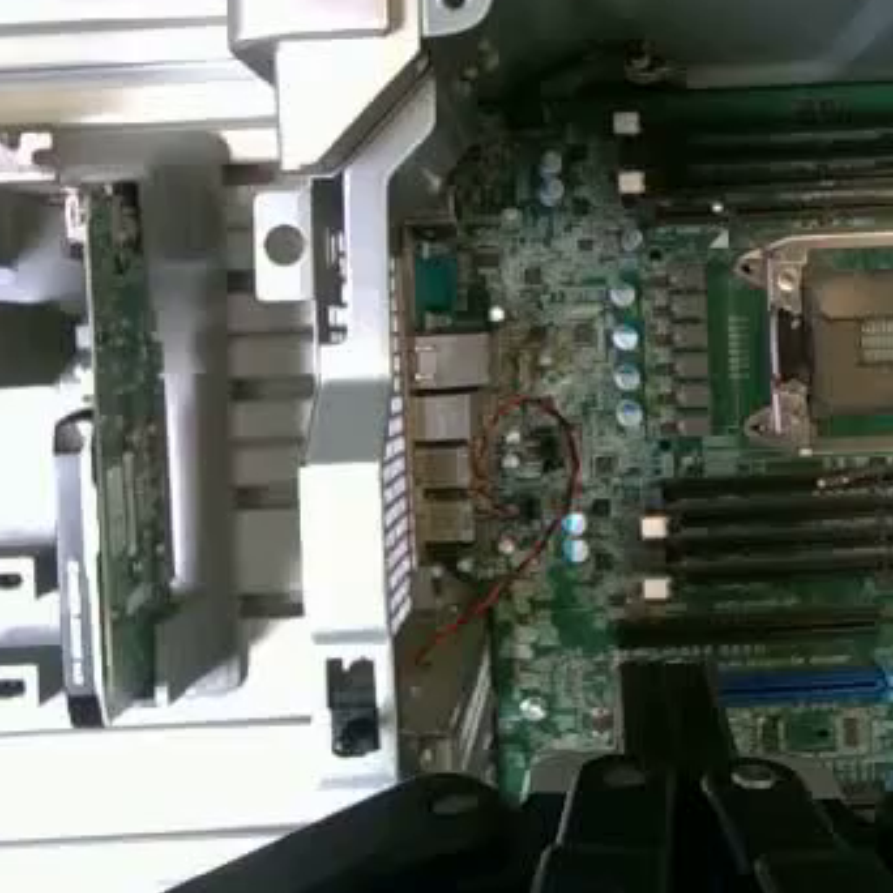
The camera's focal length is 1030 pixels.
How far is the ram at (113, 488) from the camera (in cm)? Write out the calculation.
Physical size ≈ 15.8 cm
Edge pixels: (104, 189), (121, 711)
Size in the image = sqrt((121 - 104)^2 + (711 - 189)^2) = 522 px
Depth = focal length * physical size / size in the image = 1030 * 15.8 / 522 = 31.2 cm
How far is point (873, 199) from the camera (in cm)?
36.3
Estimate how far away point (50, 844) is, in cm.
37.4
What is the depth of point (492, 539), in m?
0.359
